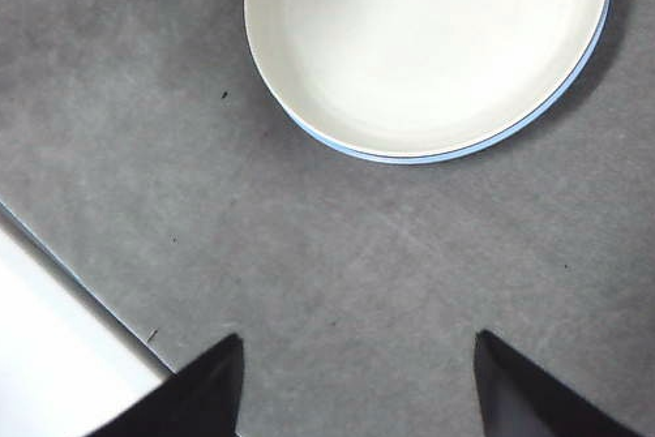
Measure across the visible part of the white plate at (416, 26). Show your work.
Actual span ~ 19.8 cm
Edge pixels: (247, 30), (599, 30)
Span in pixels = 599 - 247 = 352 px
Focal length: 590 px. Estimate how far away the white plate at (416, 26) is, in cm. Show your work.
Distance = focal length * actual span / span in pixels = 590 * 19.8 / 352 = 33.2 cm
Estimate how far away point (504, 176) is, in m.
0.321
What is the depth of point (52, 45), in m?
0.441
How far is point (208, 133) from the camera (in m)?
0.383
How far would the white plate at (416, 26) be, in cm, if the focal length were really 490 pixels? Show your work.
Distance = focal length * actual span / span in pixels = 490 * 19.8 / 352 = 27.6 cm
